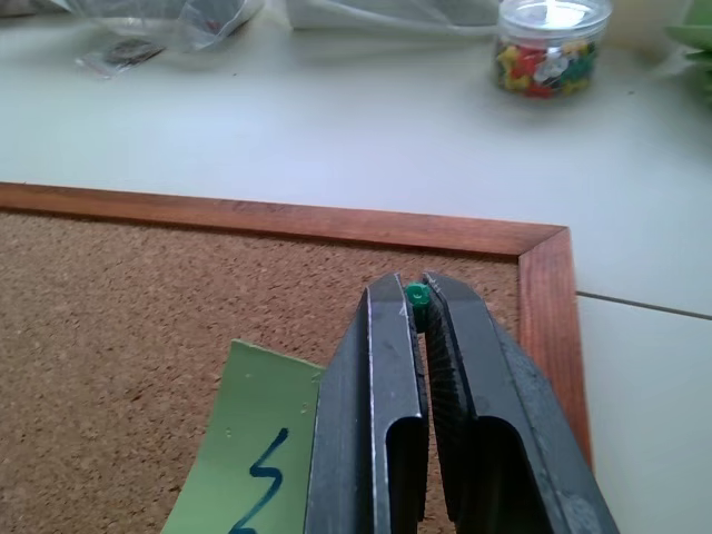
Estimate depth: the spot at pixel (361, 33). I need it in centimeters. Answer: 33.7 cm
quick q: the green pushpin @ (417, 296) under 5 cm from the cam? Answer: no
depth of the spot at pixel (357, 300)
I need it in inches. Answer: 6.2 in
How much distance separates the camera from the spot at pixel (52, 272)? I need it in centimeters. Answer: 18.3 cm
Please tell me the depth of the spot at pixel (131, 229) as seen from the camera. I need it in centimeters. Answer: 19.6 cm
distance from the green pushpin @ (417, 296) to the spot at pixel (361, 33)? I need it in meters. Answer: 0.311 m
